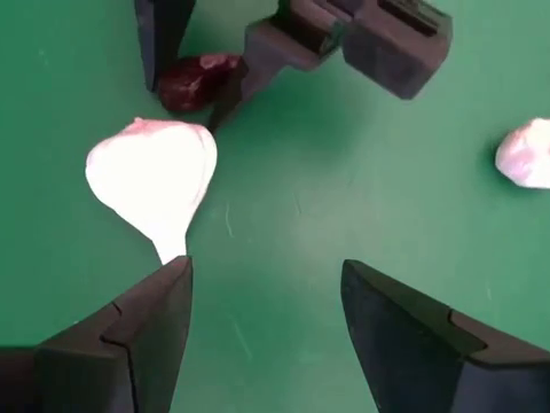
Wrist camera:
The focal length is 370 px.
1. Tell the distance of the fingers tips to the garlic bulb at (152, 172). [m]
0.076 meters
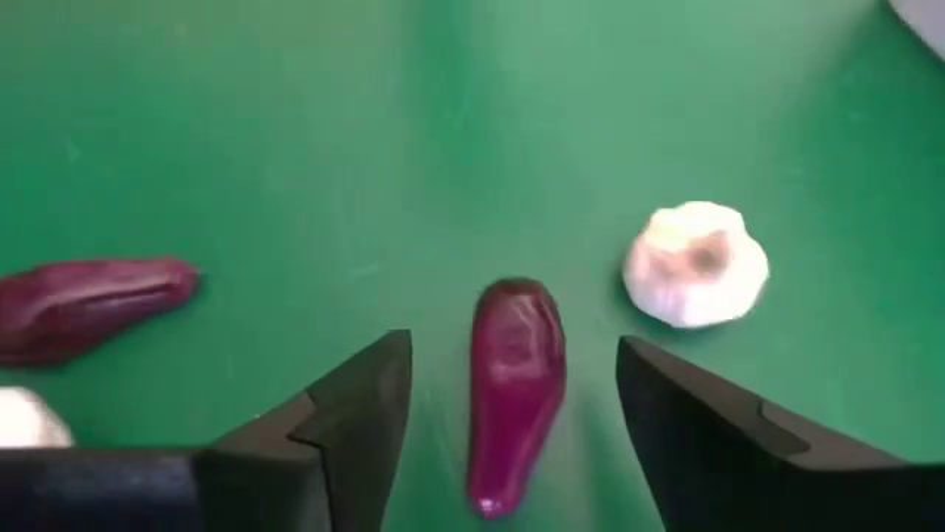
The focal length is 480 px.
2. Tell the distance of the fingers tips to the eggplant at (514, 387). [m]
0.011 meters
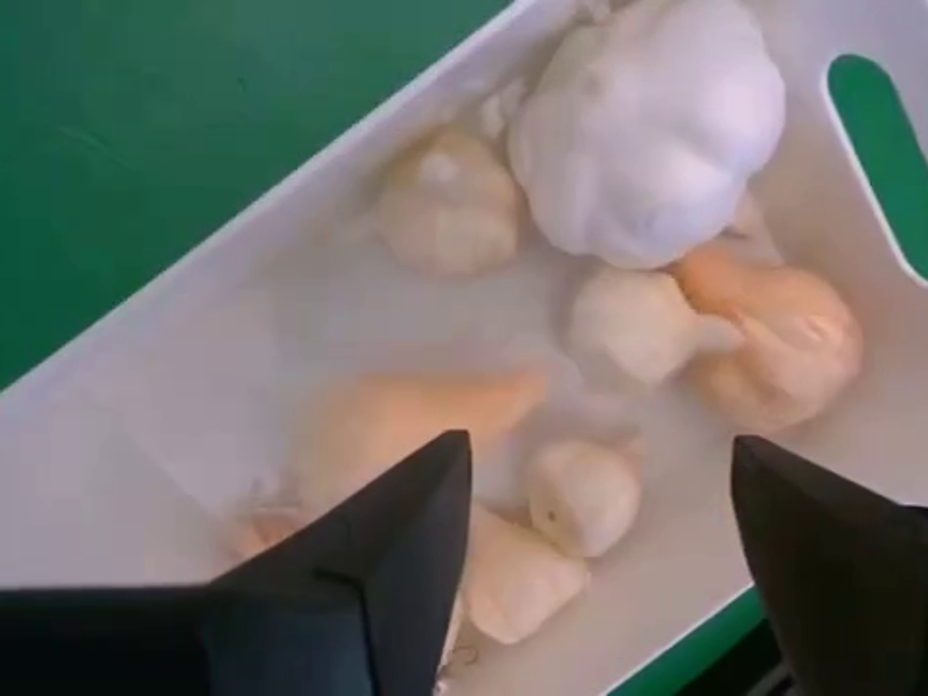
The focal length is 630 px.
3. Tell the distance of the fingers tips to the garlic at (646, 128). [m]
0.067 meters
